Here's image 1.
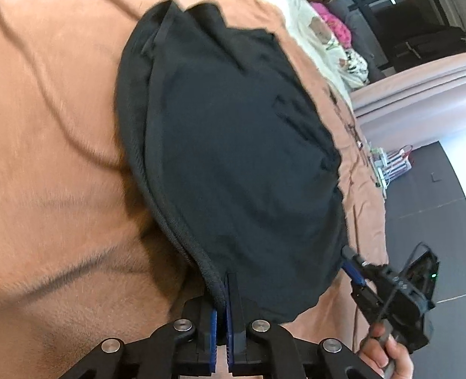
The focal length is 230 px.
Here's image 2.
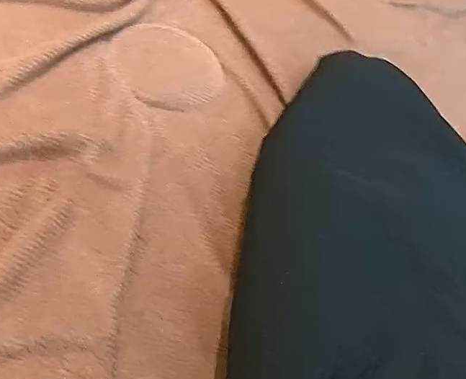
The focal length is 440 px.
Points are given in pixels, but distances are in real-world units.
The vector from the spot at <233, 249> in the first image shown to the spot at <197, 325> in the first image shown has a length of 3 inches.
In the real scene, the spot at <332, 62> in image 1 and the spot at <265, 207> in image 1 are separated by 54 inches, point to point.
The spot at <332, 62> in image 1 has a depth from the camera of 45 inches.
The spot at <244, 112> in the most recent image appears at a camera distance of 8 inches.
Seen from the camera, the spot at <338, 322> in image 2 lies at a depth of 6 inches.
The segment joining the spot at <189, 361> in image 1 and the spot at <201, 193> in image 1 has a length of 4 inches.
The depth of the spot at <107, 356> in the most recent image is 5 inches.
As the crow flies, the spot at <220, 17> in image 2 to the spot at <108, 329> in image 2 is 7 inches.
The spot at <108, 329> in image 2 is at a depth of 5 inches.
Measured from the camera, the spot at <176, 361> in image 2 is 5 inches away.
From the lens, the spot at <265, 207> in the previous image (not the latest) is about 7 inches away.
